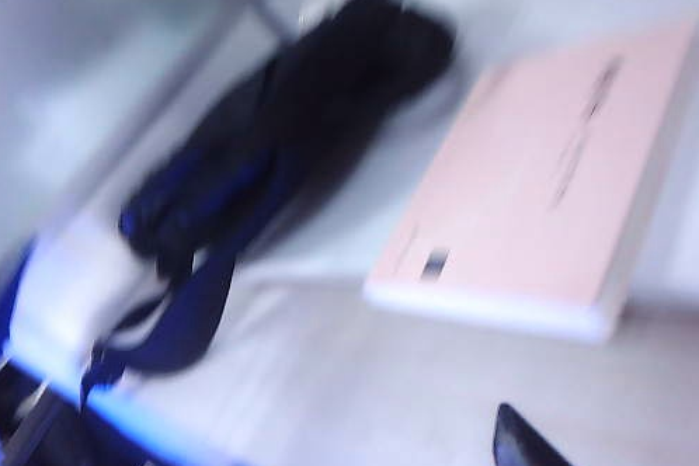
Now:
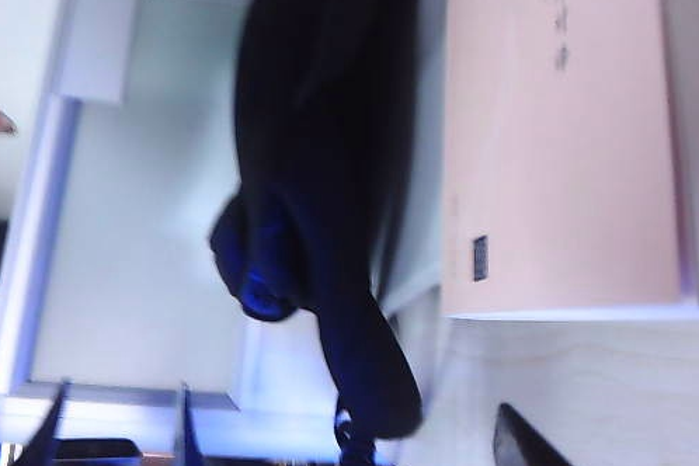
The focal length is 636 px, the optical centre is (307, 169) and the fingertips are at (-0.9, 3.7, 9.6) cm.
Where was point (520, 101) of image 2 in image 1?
[509, 205]
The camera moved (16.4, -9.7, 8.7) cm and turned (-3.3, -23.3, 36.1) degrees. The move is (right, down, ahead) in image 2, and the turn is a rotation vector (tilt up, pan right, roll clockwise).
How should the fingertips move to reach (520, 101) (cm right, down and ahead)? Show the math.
Same point in image 1: (509, 205)
Lens distortion: small
Corrected for the turn = (509, 205) rotated by (3.3, 23.3, -36.1) degrees = (802, -77)
Disparity in x = 802 - 520 = 282 px
Pixels from centre = 802 - 307 = 495 px
Depth = (focal length × move right - pixels from centre × move ahead) / disparity = (636 × 16.4 - 495 × 8.7) / 282 = (10430.4 - 4306.5) / 282 = 6123.9 / 282 = 21.7 cm
Right of the camera = (x - centre x) × depth / focal length = (520 - 307) × 21.7 / 636 = 7.3 cm
Down from the camera = (y - centre y) × depth / focal length = (101 - 169) × 21.7 / 636 = -2.3 cm
From the fingertips = (right, down, depth) - fingertips = (7.3, -2.3, 21.7) - (-0.9, 3.7, 9.6) = (8.2, -6.0, 12.1) cm
Between the fingers? no
